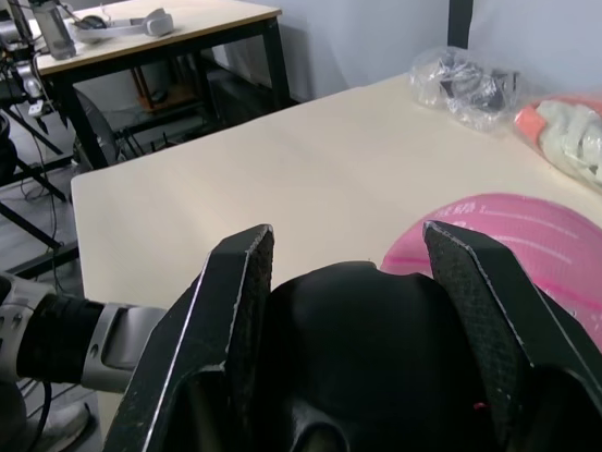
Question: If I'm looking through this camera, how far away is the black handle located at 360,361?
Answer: 6.9 cm

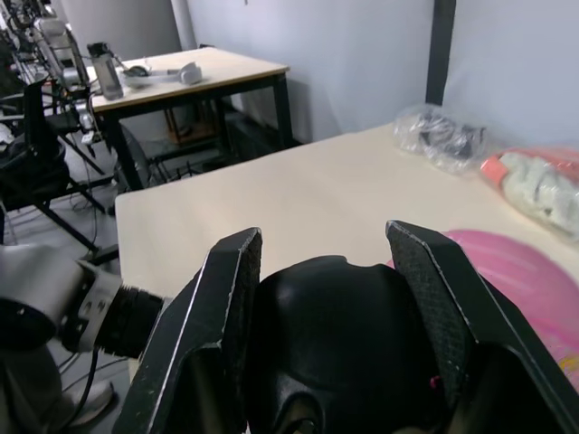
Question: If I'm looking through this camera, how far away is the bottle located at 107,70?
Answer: 135.3 cm

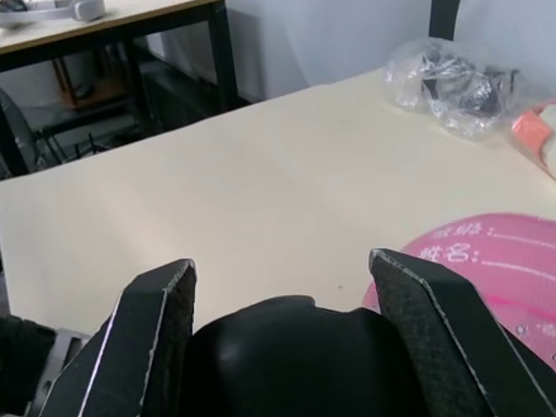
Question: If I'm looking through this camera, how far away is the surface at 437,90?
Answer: 78.7 cm

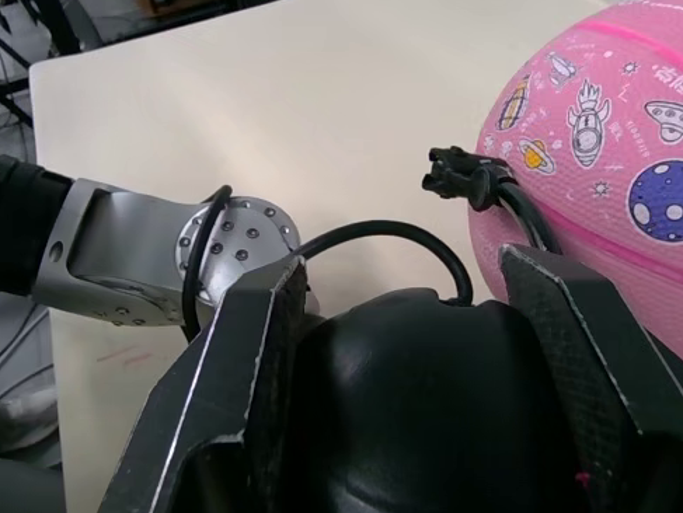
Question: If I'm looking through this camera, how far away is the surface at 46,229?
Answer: 23.9 cm

